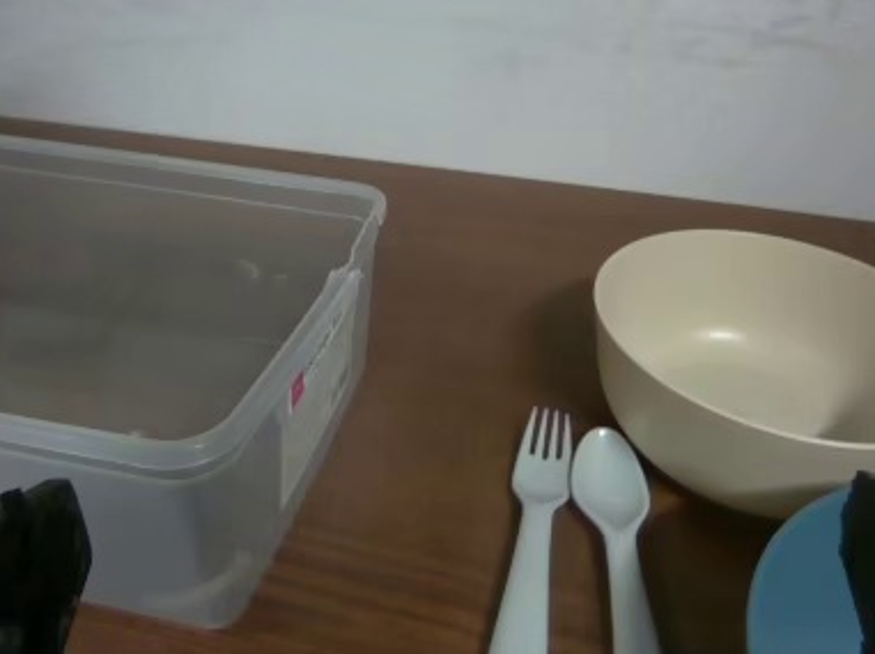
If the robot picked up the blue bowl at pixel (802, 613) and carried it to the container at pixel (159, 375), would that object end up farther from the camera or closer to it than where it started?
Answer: farther
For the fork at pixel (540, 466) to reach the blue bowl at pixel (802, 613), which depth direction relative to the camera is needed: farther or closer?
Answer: closer
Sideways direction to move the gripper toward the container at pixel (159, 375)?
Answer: left
